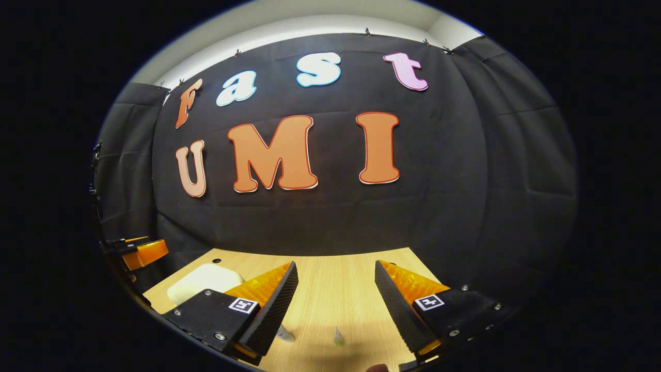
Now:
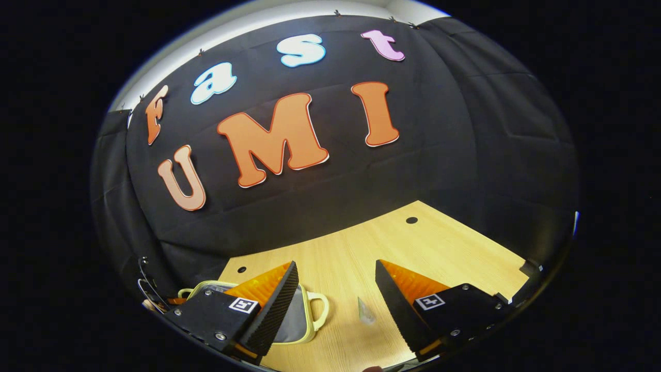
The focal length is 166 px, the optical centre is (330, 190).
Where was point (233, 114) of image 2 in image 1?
[243, 123]
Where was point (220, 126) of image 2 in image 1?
[231, 132]
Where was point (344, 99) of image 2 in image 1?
[346, 128]
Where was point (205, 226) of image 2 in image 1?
[200, 213]
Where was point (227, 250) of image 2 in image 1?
[212, 240]
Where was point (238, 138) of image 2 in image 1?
[242, 146]
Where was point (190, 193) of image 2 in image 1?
[195, 181]
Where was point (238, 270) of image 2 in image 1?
[213, 260]
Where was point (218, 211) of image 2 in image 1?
[212, 204]
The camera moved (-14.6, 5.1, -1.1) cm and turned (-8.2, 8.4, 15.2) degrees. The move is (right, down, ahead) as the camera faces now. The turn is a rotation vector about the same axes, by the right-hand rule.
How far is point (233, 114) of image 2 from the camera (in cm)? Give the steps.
Match in image 1: (243, 123)
Lens distortion: too large to triangulate
Depth by eye ≈ 46.6 cm
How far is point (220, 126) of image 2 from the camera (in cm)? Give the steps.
Match in image 1: (231, 132)
Lens distortion: too large to triangulate
Depth by eye ≈ 47.2 cm
